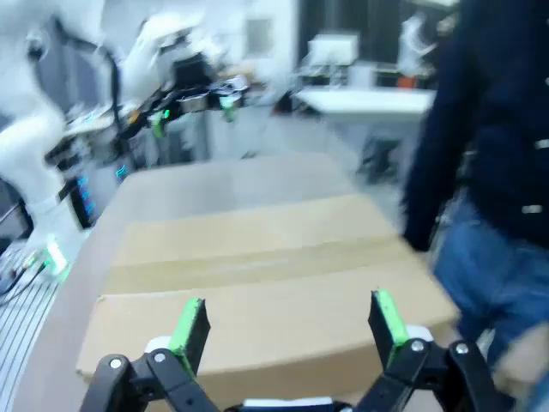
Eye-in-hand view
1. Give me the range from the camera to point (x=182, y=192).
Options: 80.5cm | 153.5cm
80.5cm
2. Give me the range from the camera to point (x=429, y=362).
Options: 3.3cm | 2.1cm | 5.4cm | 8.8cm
8.8cm
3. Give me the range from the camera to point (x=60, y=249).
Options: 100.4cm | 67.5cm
67.5cm
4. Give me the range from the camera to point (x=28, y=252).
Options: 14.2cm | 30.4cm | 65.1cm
65.1cm
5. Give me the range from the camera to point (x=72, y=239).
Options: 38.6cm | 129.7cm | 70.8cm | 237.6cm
70.8cm
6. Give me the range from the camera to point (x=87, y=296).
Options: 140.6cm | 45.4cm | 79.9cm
45.4cm
